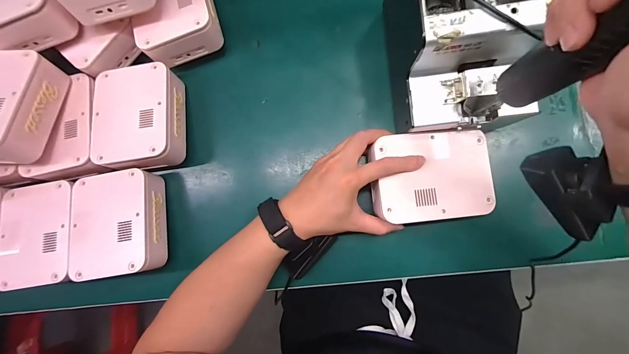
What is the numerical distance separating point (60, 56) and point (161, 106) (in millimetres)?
157

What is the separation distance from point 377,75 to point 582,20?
251mm

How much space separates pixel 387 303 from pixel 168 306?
300 mm

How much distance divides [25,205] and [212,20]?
0.341 meters

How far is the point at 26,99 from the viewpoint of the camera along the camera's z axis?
32.1cm

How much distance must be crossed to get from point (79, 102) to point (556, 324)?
149.6cm

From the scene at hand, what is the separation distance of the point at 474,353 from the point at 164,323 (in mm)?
424

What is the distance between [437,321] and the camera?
0.443 m

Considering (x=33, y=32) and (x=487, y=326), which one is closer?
(x=33, y=32)

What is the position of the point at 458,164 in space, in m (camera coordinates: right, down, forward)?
(0.160, -0.014, 0.317)

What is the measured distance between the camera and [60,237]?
1.150 feet

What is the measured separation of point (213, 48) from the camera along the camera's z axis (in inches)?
14.88

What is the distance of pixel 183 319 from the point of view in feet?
1.015

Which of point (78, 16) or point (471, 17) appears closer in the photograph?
point (471, 17)

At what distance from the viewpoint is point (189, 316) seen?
0.309 m

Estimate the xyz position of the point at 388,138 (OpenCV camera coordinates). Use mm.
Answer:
(82, -43, 318)

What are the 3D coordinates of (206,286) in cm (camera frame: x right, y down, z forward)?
(-12.0, 12.2, 31.6)

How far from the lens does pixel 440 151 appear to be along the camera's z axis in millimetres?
318

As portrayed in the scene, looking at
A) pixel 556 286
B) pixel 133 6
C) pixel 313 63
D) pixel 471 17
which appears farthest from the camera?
pixel 556 286

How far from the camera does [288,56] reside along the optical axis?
0.404 m

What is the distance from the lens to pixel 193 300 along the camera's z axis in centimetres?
31.5

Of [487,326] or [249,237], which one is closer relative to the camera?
[249,237]

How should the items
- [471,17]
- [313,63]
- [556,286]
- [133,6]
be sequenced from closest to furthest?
[471,17], [133,6], [313,63], [556,286]
